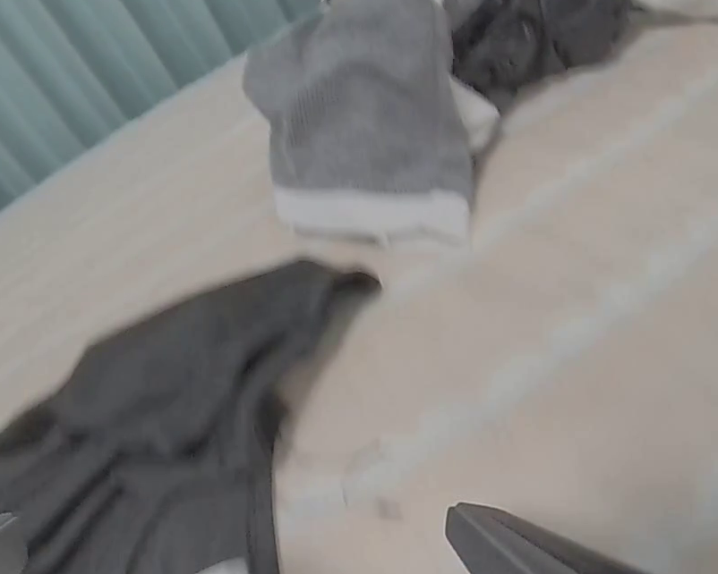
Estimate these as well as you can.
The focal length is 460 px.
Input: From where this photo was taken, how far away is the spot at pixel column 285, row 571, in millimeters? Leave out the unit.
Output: 140
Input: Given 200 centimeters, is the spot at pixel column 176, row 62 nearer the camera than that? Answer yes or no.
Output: yes
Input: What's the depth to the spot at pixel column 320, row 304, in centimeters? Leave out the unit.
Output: 20.2
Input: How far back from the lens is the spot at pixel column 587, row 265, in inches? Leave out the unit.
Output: 7.8
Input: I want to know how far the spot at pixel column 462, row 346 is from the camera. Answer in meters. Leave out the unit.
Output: 0.190
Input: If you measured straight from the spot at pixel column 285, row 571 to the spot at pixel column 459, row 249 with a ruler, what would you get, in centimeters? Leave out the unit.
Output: 16.3
